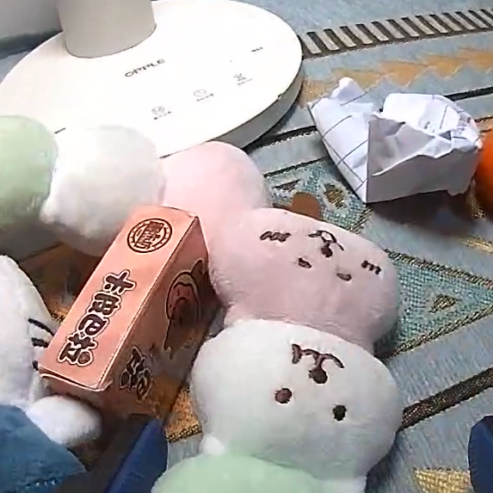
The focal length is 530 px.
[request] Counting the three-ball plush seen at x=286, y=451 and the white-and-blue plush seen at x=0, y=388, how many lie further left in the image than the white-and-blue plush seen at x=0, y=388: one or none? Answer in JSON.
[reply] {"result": "none"}
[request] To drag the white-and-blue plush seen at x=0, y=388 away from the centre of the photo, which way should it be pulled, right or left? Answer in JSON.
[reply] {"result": "left"}
